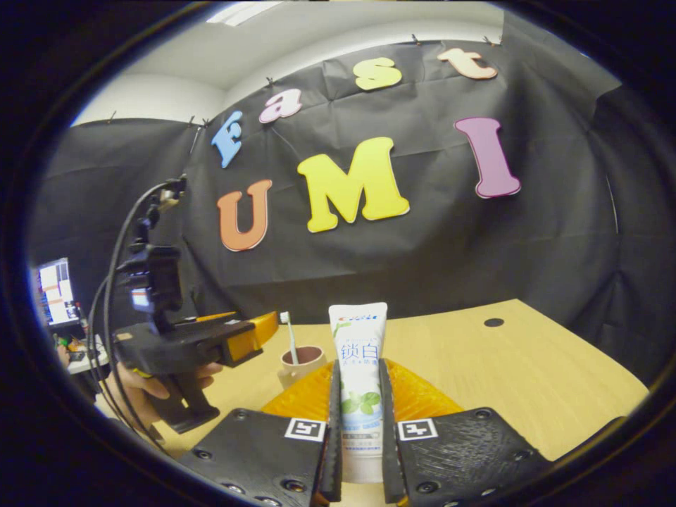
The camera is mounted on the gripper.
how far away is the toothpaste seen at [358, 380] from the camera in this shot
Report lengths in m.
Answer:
About 0.101 m from the camera.
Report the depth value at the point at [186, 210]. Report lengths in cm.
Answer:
109.7 cm, roughly.
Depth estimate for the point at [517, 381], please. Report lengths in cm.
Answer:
I'd estimate 21.9 cm.
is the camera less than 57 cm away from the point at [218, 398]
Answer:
Yes.
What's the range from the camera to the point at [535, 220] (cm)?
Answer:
It's roughly 46.4 cm from the lens.
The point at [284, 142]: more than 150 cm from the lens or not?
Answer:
No.
